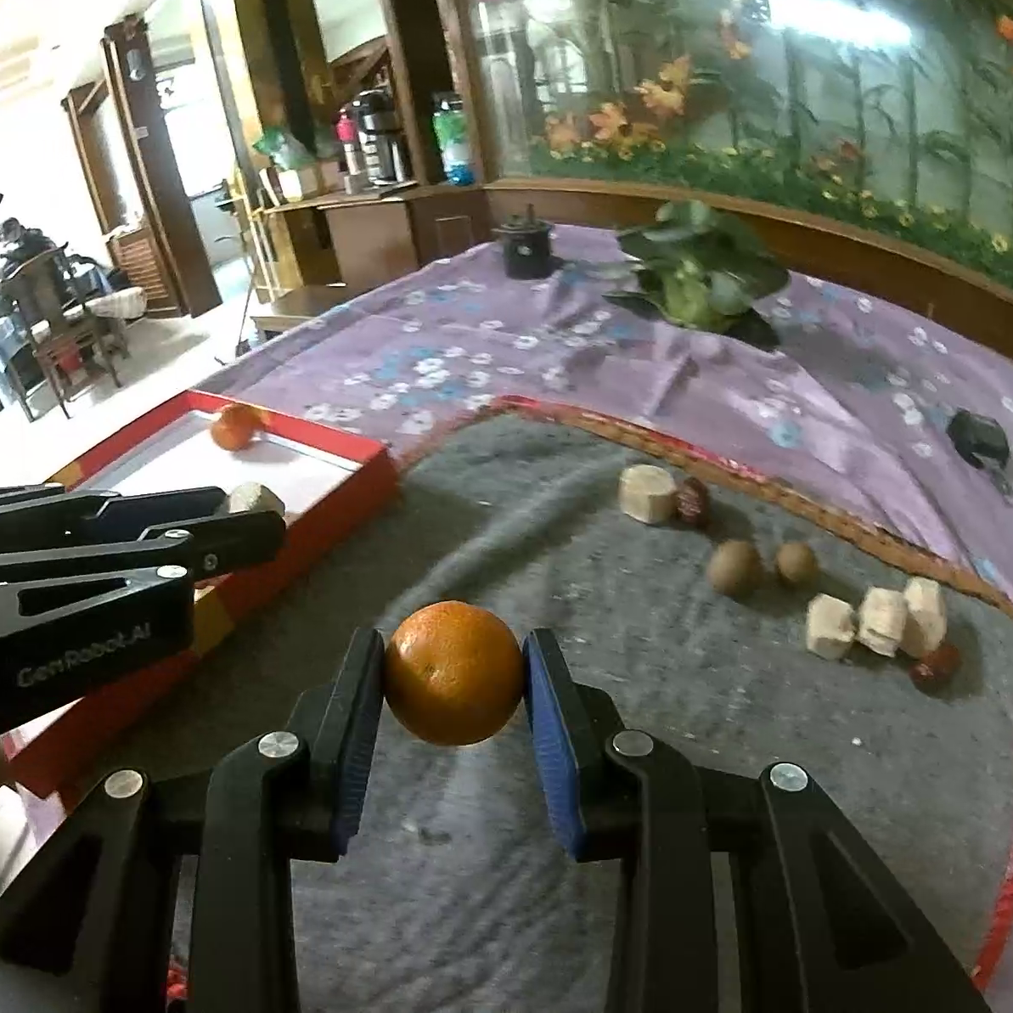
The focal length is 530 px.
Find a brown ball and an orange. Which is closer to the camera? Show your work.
Brown ball: at (734, 570), depth ≈ 20.6 cm
Orange: at (455, 661), depth ≈ 11.0 cm
Comparison: 11.0 < 20.6
Answer: orange
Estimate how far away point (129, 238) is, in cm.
329.8
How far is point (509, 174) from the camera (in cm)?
135.3
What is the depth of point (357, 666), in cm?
10.0
